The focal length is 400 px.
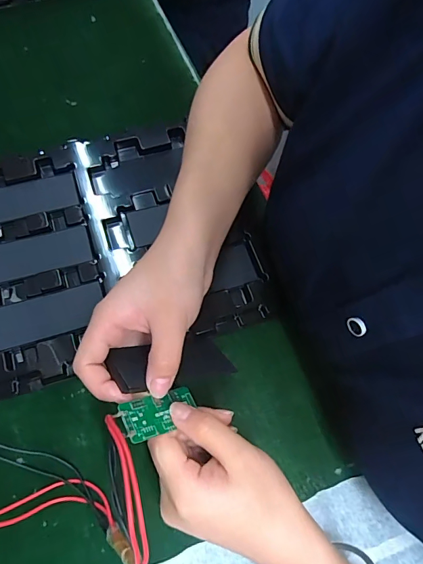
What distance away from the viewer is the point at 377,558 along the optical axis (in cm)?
27.1

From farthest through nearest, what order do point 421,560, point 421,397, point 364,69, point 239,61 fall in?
point 239,61 → point 421,560 → point 364,69 → point 421,397

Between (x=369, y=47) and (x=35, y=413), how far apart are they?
12.44 inches

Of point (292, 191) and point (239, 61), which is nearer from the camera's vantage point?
point (292, 191)

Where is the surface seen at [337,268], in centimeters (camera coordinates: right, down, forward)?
(7.3, -0.7, 24.8)

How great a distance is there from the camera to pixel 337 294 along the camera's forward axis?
0.247 meters

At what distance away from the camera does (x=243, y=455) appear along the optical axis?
0.740 ft

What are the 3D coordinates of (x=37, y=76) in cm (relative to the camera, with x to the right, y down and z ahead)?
(-18.9, -21.9, 42.4)

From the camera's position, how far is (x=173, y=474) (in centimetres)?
21.9

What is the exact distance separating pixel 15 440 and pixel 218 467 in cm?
15.4

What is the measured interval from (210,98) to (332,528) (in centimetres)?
33.1

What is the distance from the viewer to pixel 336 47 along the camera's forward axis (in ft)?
0.823

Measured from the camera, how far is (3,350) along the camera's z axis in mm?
291

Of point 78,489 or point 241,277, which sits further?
point 241,277

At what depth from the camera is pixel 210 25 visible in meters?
0.760

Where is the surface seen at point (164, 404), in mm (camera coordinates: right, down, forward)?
(-31, 78, 245)

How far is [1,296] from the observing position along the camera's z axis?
315 millimetres

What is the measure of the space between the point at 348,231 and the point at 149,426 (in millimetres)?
162

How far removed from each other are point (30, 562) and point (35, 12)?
0.540 metres

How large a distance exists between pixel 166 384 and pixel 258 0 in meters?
0.810

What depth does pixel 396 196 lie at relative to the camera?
8.44 inches

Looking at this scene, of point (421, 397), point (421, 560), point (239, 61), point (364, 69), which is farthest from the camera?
point (239, 61)

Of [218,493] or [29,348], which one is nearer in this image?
[218,493]
